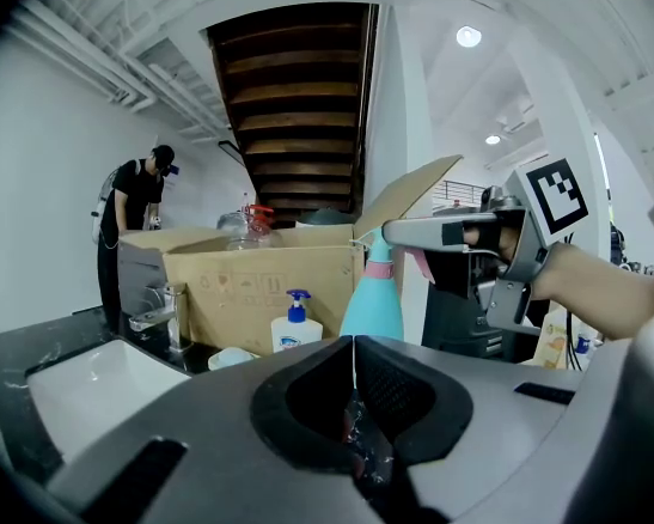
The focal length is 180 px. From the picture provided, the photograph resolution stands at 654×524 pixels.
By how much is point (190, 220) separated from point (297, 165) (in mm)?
2011

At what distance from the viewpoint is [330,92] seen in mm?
1147

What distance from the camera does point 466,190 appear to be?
19.119 ft

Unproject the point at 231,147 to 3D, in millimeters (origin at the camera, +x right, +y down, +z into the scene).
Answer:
(-1570, -1772, 2432)

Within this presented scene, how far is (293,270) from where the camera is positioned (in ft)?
1.11

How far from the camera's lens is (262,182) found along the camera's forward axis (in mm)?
2192

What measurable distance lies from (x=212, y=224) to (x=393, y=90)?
137.05 inches

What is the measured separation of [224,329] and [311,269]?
0.931ft

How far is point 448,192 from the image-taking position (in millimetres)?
6048

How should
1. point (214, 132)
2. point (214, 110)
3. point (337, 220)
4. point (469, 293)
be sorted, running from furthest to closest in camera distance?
point (214, 132), point (214, 110), point (337, 220), point (469, 293)

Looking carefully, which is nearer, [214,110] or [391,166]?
[391,166]

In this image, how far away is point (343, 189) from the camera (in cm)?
212.3

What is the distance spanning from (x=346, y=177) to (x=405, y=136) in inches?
60.31

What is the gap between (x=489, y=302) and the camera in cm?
12.8

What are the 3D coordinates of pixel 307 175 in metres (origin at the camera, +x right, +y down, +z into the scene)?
(-0.243, -1.020, 2.001)

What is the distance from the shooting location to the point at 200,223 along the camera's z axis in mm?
2797

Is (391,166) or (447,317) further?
(391,166)

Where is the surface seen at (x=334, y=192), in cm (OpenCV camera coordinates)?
(7.8, -87.1, 214.7)

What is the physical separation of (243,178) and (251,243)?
304.5cm

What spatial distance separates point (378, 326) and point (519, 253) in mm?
140

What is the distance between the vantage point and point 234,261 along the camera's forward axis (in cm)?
35.9

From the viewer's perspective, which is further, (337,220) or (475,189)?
(475,189)

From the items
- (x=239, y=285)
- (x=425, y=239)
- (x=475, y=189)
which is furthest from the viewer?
(x=475, y=189)
